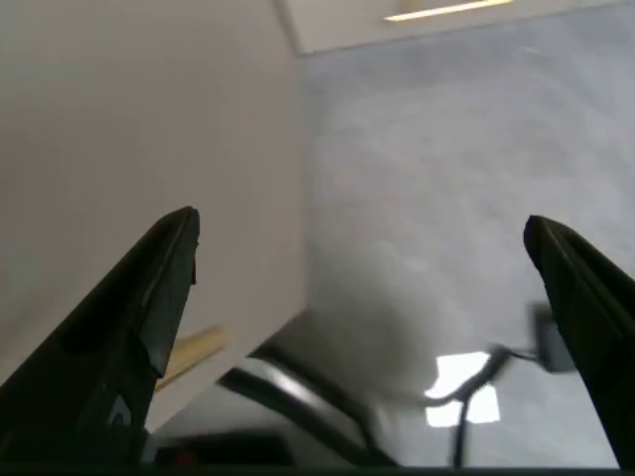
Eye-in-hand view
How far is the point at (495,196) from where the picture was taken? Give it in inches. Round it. 30 in.
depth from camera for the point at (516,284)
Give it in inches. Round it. 29 in.
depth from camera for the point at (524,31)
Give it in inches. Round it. 30 in.
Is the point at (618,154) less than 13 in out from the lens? No.
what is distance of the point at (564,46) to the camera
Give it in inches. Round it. 30 in.
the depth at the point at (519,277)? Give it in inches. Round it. 29 in.
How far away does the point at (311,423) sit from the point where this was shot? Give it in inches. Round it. 22 in.
